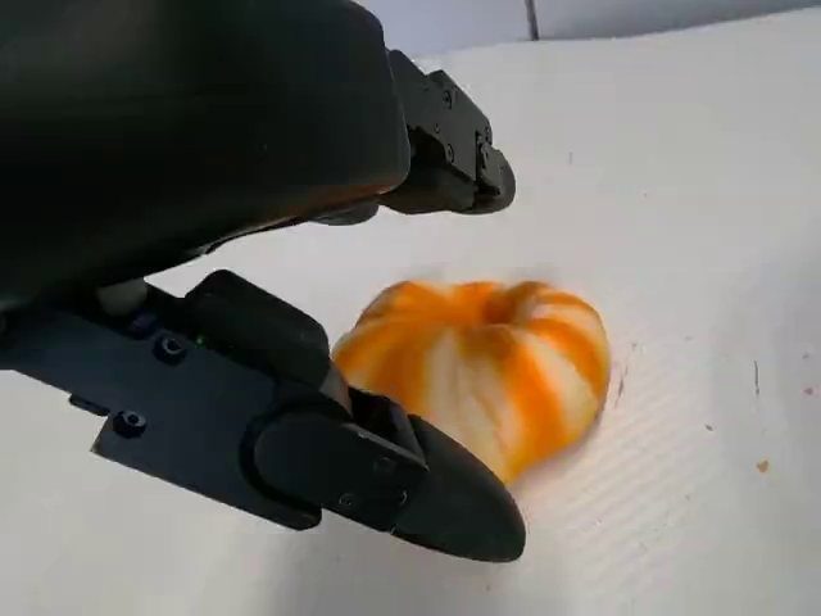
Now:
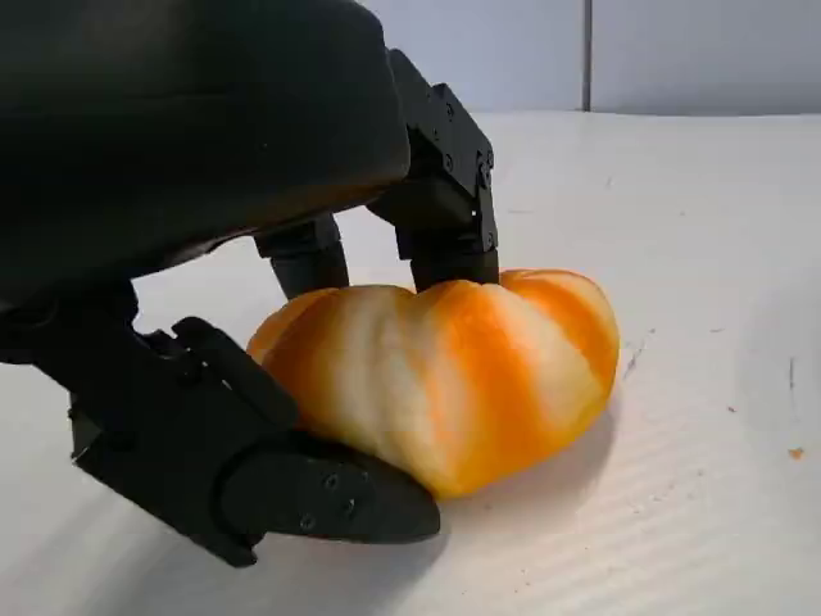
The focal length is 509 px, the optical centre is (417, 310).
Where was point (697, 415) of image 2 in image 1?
[680, 437]
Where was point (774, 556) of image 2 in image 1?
[748, 571]
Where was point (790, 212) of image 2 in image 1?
[750, 169]
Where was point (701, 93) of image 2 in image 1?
[652, 5]
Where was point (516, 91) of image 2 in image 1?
[459, 30]
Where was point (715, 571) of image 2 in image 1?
[705, 592]
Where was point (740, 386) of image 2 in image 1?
[715, 400]
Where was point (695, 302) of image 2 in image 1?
[670, 303]
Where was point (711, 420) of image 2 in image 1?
[692, 441]
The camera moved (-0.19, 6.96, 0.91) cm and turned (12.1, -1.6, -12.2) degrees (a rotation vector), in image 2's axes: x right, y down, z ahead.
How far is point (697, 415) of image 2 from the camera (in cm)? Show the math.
Match in image 1: (680, 437)
Lens distortion: small
Corrected for the turn = (680, 437) rotated by (-12.1, 1.6, 12.2) degrees = (675, 624)
Parallax in y = 624 - 415 = 209 px
Pixels from centre = 624 - 310 = 314 px
Depth = (focal length × move down - pixels from centre × move ahead) / parallax = (509 × 6.96 - 314 × 0.91) / 209 = (3542.64 - 285.74) / 209 = 3256.9 / 209 = 15.6 cm
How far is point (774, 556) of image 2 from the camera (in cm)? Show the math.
Match in image 1: (748, 571)
Lens distortion: small
Corrected for the turn = (748, 571) rotated by (-12.1, 1.6, 12.2) degrees = (739, 816)
Parallax in y = 816 - 556 = 260 px
Pixels from centre = 816 - 310 = 506 px
Depth = (focal length × move down - pixels from centre × move ahead) / parallax = (509 × 6.96 - 506 × 0.91) / 260 = (3542.64 - 460.46) / 260 = 3082.18 / 260 = 11.9 cm
